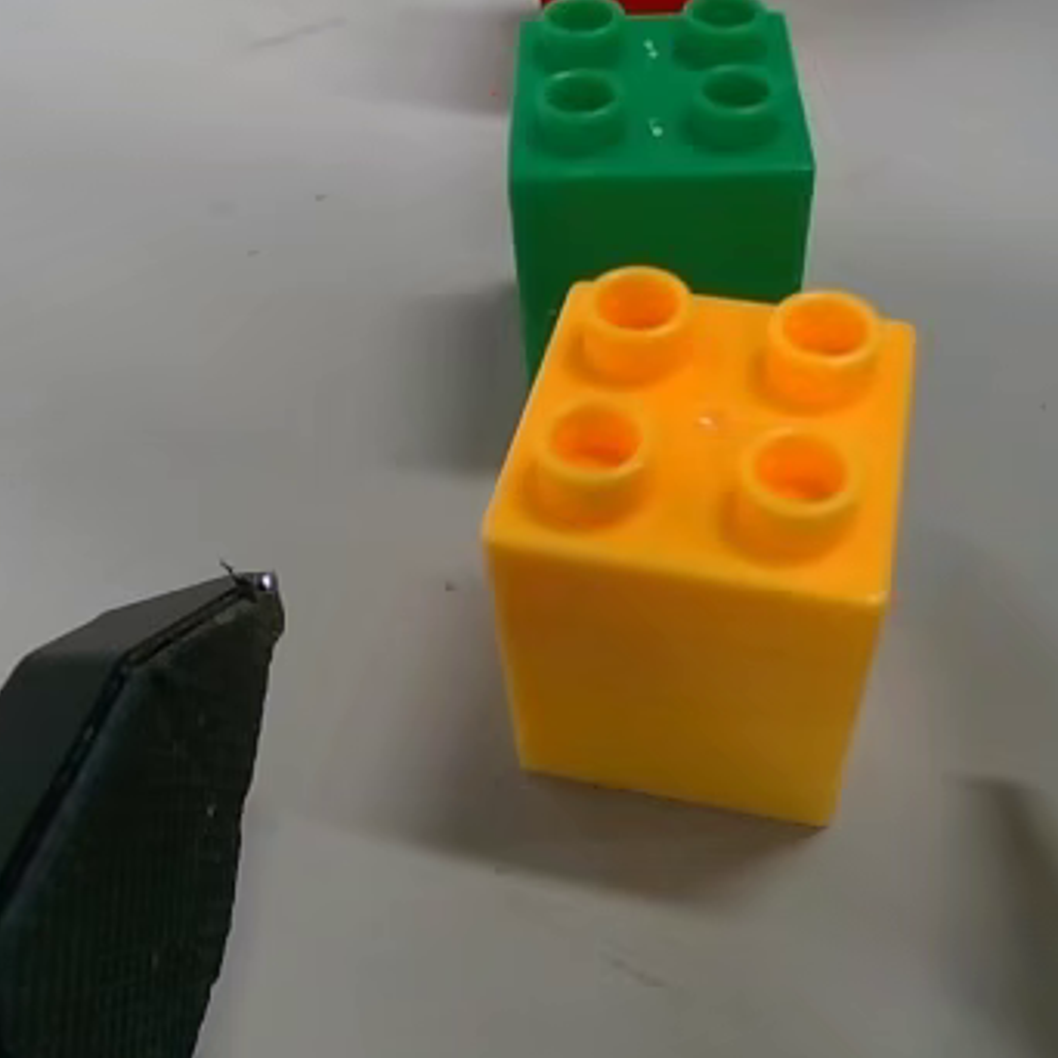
**Question:** Quick check: width of the yellow-orange cube seen at [700, 487]?
**Answer:** I'd put it at 31 mm.

**Question:** How far from the camera would you say the yellow-orange cube seen at [700, 487] is?
**Answer:** 96 mm from the camera.

**Question:** Range to the green studded cube seen at [660, 125]?
**Answer:** 134 mm or so.

**Question:** Sanity check: how long is the yellow-orange cube seen at [700, 487] really?
**Answer:** Roughly 45 mm.

**Question:** Estimate, in the real 3D scene, the distance from the green studded cube seen at [660, 125] to the yellow-orange cube seen at [700, 487].
**Answer:** Somewhere around 56 mm.

